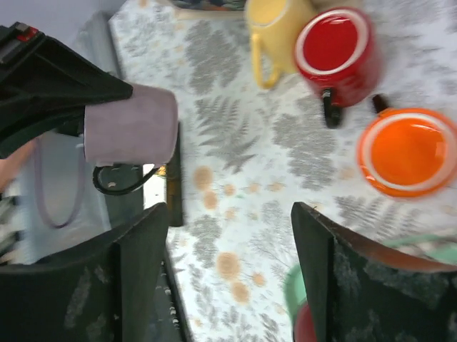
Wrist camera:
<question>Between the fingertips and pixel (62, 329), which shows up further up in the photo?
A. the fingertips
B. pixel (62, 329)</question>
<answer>A</answer>
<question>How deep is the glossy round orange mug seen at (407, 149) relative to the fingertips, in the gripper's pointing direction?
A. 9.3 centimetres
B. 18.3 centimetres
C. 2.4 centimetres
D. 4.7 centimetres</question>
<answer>A</answer>
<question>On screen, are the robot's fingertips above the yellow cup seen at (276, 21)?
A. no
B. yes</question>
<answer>A</answer>
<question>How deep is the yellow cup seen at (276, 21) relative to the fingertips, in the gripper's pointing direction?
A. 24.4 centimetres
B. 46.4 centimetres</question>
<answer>A</answer>
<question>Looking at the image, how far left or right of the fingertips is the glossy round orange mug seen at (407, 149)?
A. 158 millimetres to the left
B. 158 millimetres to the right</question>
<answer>B</answer>
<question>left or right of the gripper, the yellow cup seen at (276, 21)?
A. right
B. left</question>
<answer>A</answer>
